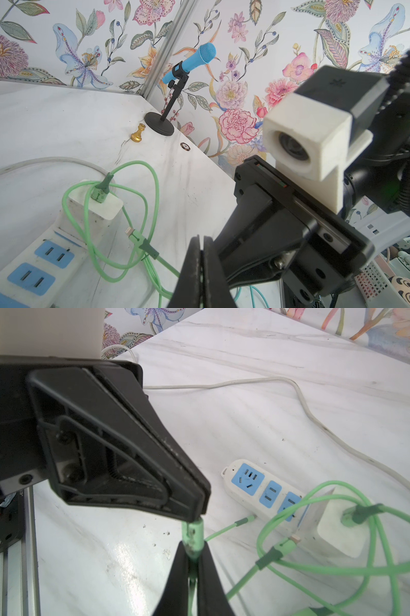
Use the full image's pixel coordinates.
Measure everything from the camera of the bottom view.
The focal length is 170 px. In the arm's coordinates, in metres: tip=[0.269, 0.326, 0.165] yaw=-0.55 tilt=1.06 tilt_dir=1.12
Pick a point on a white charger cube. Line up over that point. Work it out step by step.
White charger cube: pixel (341, 535)
Where the gripper would land: (193, 554)
Offset right in the image ≈ 0.113 m
Offset up in the image ≈ 0.018 m
Image right, in the arm's axes = (cos(yaw), sin(yaw)) = (cos(-0.55), sin(-0.55)) = (0.853, -0.523)
Image up, in the arm's axes = (-sin(yaw), cos(yaw)) = (0.523, 0.853)
Move = offset right * image right + offset up * image up = 0.113 * (0.853, -0.523) + 0.018 * (0.523, 0.853) = (0.106, -0.044) m
Target = tip + move = (0.269, 0.326) + (0.106, -0.044) = (0.375, 0.282) m
Distance to move = sqrt(0.106^2 + (-0.044)^2) = 0.115 m
Lined up before moving (within 0.02 m)? 0.115 >= 0.02, so no
